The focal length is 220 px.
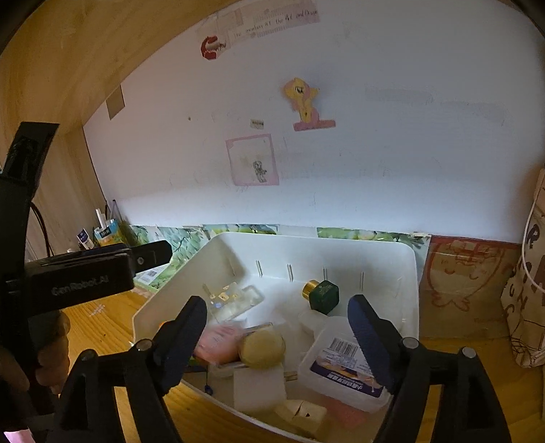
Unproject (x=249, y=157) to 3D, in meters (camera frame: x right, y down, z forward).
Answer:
(-0.031, -0.087, 0.292)

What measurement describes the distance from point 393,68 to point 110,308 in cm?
63.8

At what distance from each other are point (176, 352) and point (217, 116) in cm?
28.9

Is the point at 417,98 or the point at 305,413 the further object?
the point at 417,98

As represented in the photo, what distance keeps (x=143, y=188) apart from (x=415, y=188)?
49.6 cm

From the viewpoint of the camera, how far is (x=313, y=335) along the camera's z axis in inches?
9.78

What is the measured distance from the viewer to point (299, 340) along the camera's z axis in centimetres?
25.2

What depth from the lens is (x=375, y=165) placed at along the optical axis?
22.8cm

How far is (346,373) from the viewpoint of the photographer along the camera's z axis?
0.149 metres

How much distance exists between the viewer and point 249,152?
0.946 feet

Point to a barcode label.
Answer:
[341, 367]

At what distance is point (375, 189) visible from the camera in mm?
240

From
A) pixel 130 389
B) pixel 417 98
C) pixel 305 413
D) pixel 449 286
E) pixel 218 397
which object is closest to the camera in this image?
pixel 130 389

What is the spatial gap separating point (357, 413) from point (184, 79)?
47.0 centimetres

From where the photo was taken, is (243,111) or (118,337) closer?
(243,111)

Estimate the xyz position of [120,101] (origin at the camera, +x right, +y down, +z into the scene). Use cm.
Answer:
(-31.8, -25.7, 33.6)

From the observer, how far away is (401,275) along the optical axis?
256mm

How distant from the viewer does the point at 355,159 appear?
23.6cm
